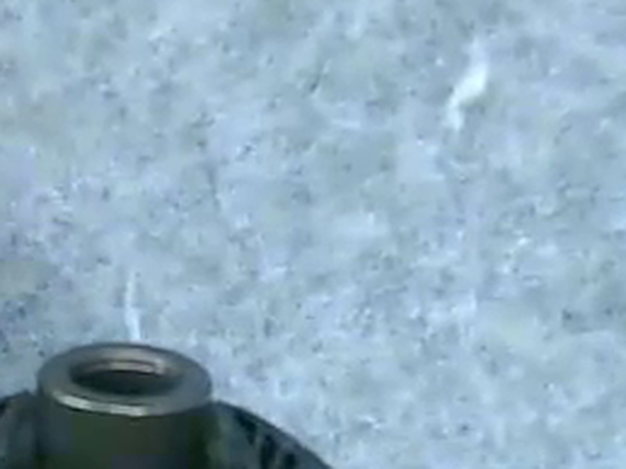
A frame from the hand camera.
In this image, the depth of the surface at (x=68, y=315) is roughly 16.5 cm.
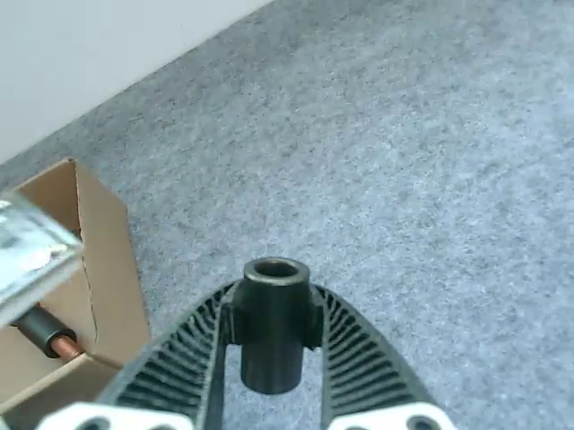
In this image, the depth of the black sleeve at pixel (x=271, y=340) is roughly 11.4 cm.
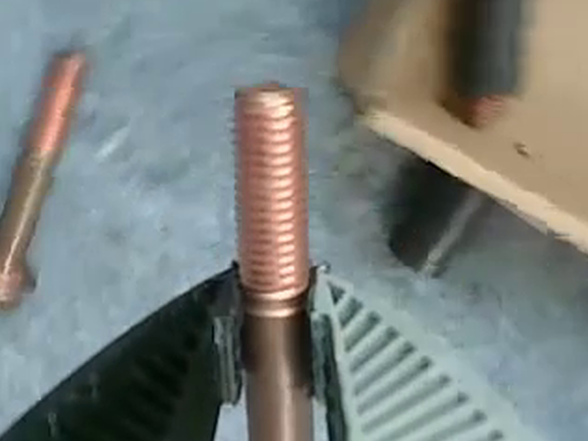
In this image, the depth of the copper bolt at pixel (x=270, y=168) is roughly 11.9 cm.
